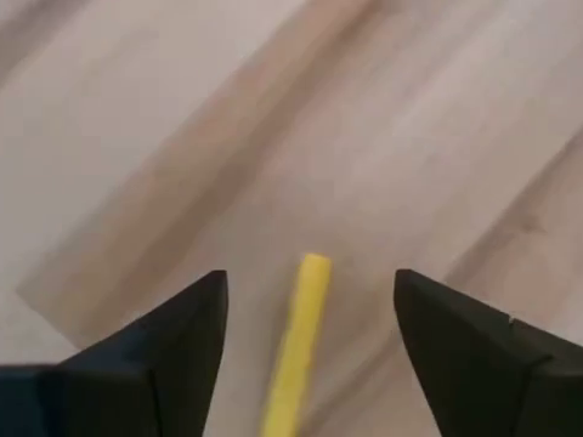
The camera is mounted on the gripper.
What's the depth to the surface at <448, 327>?
A. 0.08 m B. 0.17 m
Answer:
A.
Depth ordering question: the surface at <530, 162> in front of the surface at <37, 41> relative to the camera?
A. No B. Yes
Answer:
A.
From where this photo was taken, how far away is the surface at <278, 348>?
A. 0.08 m B. 0.03 m C. 0.05 m D. 0.12 m
Answer:
D.
Any idea how far the surface at <373, 372> is from the surface at <441, 30>?
A. 0.24 m B. 0.11 m
Answer:
B.
Tell me the distance between the surface at <37, 41> and the surface at <278, 348>.
A. 0.12 m B. 0.03 m C. 0.01 m D. 0.06 m
Answer:
A.
How far away does the surface at <373, 372> sit from the point where this was shot?
A. 0.13 m B. 0.20 m C. 0.08 m D. 0.30 m
Answer:
A.
